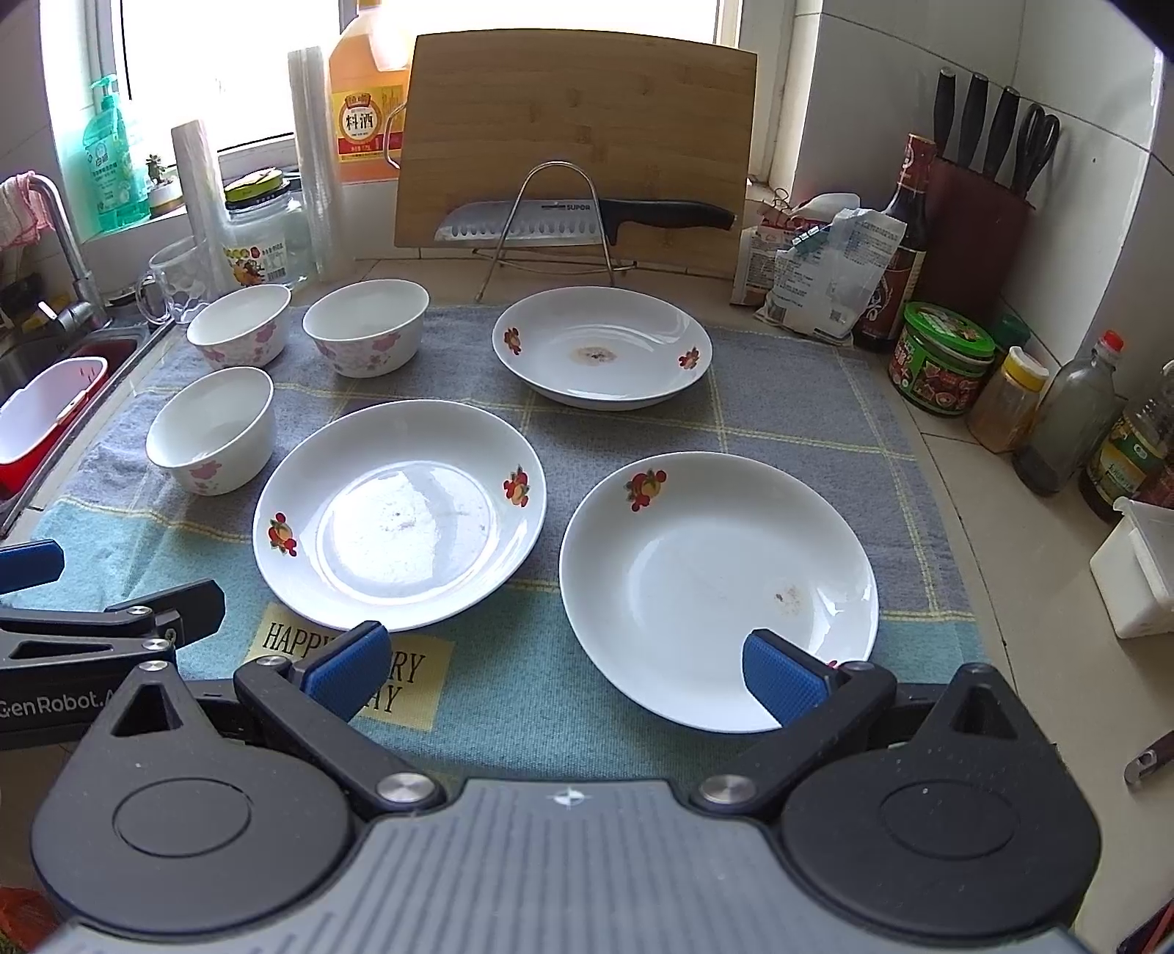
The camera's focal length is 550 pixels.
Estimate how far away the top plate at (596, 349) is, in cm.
45.1
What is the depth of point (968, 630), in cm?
28.5
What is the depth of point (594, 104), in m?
0.43
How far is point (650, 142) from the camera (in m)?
0.44
